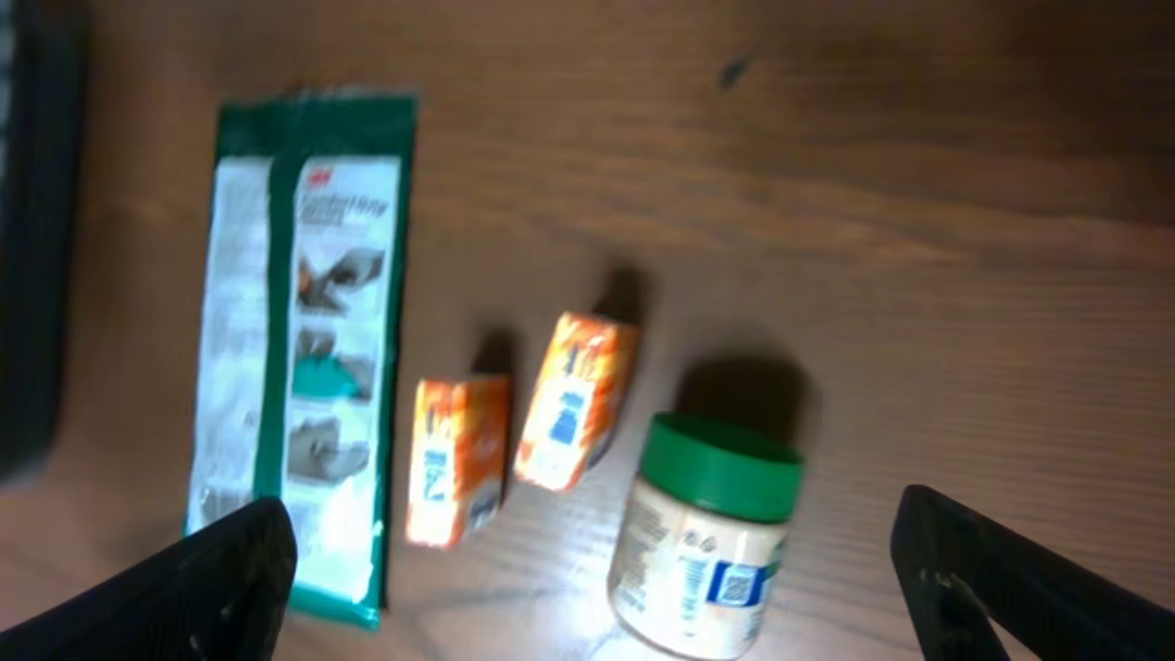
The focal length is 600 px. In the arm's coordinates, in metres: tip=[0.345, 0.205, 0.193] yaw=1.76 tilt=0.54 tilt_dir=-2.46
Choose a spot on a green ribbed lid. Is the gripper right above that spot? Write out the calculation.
Green ribbed lid: at (716, 465)
Going straight down, the gripper lands at: (683, 431)
Offset right in the image ~ 0.013 m
Offset up in the image ~ -0.011 m
Image right, in the arm's axes = (cos(yaw), sin(yaw)) = (cos(1.76), sin(1.76)) = (-0.188, 0.982)
Image up, in the arm's axes = (-sin(yaw), cos(yaw)) = (-0.982, -0.188)
Move = offset right * image right + offset up * image up = 0.013 * (-0.188, 0.982) + (-0.011) * (-0.982, -0.188) = (0.008, 0.015) m
Goal = tip + move = (0.345, 0.205) + (0.008, 0.015) = (0.353, 0.220) m
Length of the move = sqrt(0.008**2 + 0.015**2) = 0.017 m
Lined up (within 0.02 m)? 0.017 < 0.02, so yes
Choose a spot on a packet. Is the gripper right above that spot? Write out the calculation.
Packet: at (303, 281)
Going straight down, the gripper lands at: (683, 431)
Offset right in the image ~ -0.218 m
Offset up in the image ~ 0.070 m
Image right, in the arm's axes = (cos(yaw), sin(yaw)) = (cos(1.76), sin(1.76)) = (-0.188, 0.982)
Image up, in the arm's axes = (-sin(yaw), cos(yaw)) = (-0.982, -0.188)
Move = offset right * image right + offset up * image up = -0.218 * (-0.188, 0.982) + 0.070 * (-0.982, -0.188) = (-0.028, -0.227) m
Goal = tip + move = (0.345, 0.205) + (-0.028, -0.227) = (0.317, -0.022) m
Length of the move = sqrt((-0.028)**2 + (-0.227)**2) = 0.229 m
Lined up (within 0.02 m)? 0.229 >= 0.02, so no
